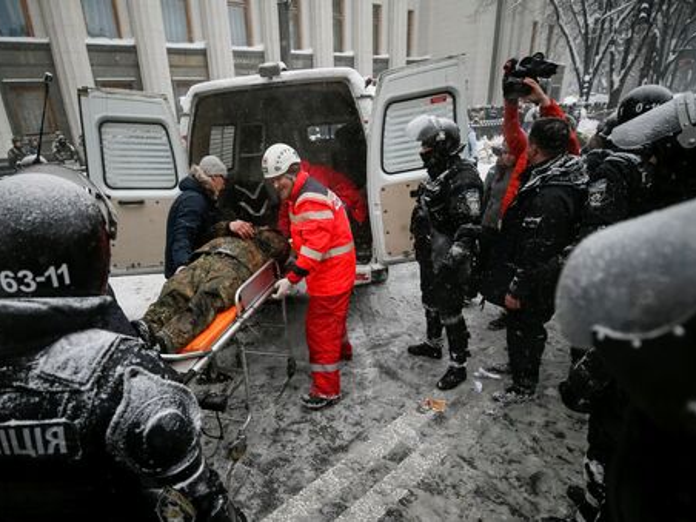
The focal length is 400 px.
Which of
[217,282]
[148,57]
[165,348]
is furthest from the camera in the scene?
[148,57]

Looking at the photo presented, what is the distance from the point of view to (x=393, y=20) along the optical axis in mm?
24331

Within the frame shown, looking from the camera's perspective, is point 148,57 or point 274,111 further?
point 148,57

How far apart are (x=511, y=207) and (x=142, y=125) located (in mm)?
3607

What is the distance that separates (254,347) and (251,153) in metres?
3.04

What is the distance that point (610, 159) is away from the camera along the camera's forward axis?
3020 mm

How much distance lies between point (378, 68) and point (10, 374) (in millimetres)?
26723

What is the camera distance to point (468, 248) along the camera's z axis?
3.23 meters

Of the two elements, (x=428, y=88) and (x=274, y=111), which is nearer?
(x=428, y=88)

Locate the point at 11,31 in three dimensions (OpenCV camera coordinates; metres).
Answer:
(-11.27, -7.70, 12.26)

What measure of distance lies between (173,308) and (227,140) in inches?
146

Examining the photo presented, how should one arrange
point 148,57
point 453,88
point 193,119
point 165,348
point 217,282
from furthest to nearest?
point 148,57
point 193,119
point 453,88
point 217,282
point 165,348

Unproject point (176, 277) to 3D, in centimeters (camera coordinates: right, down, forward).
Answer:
(-126, 12, 281)

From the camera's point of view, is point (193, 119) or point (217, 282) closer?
point (217, 282)

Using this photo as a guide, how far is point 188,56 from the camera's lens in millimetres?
16057

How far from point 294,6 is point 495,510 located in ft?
73.1

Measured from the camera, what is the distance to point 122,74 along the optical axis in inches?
569

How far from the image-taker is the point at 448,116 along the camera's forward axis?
12.2 feet

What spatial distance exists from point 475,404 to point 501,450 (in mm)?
495

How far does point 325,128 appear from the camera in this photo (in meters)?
6.64

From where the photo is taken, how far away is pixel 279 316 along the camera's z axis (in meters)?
4.94

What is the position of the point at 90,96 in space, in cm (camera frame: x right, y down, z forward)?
(-245, -156, 355)

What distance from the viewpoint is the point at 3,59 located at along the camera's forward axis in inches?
471
